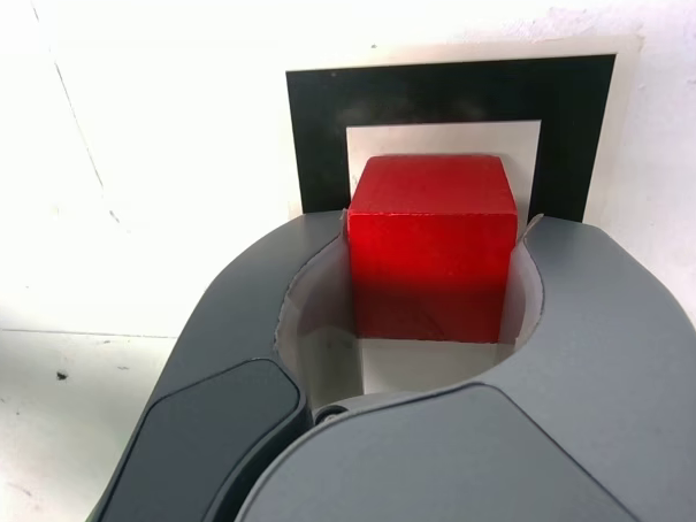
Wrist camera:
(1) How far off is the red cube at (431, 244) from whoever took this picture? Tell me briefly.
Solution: The depth of the red cube at (431, 244) is 10.9 cm.
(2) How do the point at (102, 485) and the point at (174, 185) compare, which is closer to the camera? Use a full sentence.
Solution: Between the point at (102, 485) and the point at (174, 185), the lens is nearest to the point at (174, 185).
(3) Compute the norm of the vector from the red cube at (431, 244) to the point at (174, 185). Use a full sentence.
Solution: In the real scene, the red cube at (431, 244) and the point at (174, 185) are separated by 10.5 cm, point to point.
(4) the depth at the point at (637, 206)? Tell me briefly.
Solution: The point at (637, 206) sits 14.7 cm from the camera.
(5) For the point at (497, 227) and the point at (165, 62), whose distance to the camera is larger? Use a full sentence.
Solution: For the point at (497, 227) versus the point at (165, 62), the deeper object is the point at (165, 62).
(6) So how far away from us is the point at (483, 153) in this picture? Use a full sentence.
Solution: The z-distance from the camera to the point at (483, 153) is 14.5 cm.
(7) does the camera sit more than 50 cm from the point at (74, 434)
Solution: No.
